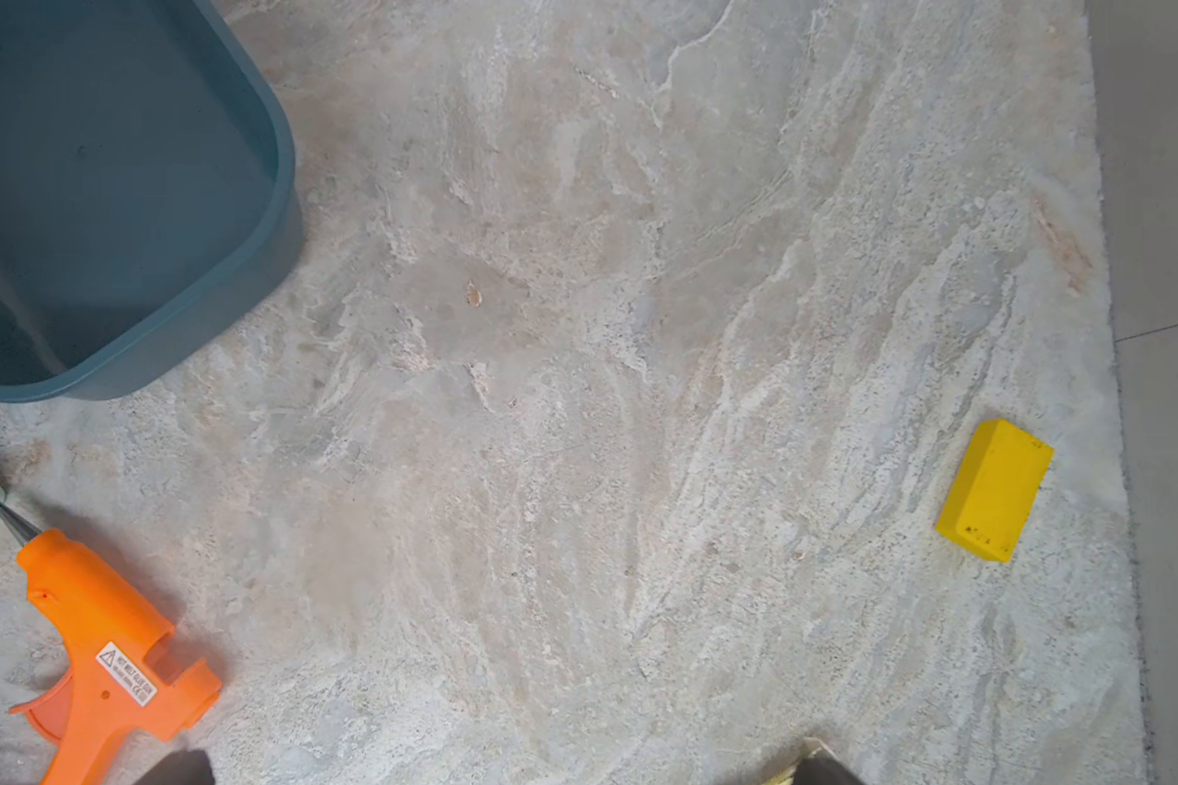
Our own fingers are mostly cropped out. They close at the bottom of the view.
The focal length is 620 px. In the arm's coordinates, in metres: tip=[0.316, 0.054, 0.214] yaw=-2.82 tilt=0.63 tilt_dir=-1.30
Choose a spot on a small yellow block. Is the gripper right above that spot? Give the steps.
Small yellow block: at (1006, 458)
Where the gripper would land: (483, 617)
Error right in the picture ≈ 0.258 m
Error up in the picture ≈ 0.074 m
Picture right, in the arm's axes = (cos(yaw), sin(yaw)) = (cos(-2.82), sin(-2.82)) = (-0.949, -0.316)
Picture up, in the arm's axes = (-sin(yaw), cos(yaw)) = (0.316, -0.949)
Move = error right × picture right + error up × picture up = 0.258 × (-0.949, -0.316) + 0.074 × (0.316, -0.949) = (-0.221, -0.152) m
Target = tip + move = (0.316, 0.054) + (-0.221, -0.152) = (0.095, -0.098) m
Distance to move = √((-0.221)² + (-0.152)²) = 0.268 m
Lined up (within 0.02 m)? 0.268 ≥ 0.02, so no
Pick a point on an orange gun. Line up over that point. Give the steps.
Orange gun: at (110, 697)
Where the gripper would land: (483, 617)
Error right in the picture ≈ -0.162 m
Error up in the picture ≈ -0.031 m
Picture right, in the arm's axes = (cos(yaw), sin(yaw)) = (cos(-2.82), sin(-2.82)) = (-0.949, -0.316)
Picture up, in the arm's axes = (-sin(yaw), cos(yaw)) = (0.316, -0.949)
Move = error right × picture right + error up × picture up = -0.162 × (-0.949, -0.316) + (-0.031) × (0.316, -0.949) = (0.144, 0.081) m
Target = tip + move = (0.316, 0.054) + (0.144, 0.081) = (0.460, 0.135) m
Distance to move = √(0.144² + 0.081²) = 0.165 m
Lined up before the move (within 0.02 m)? 0.165 ≥ 0.02, so no
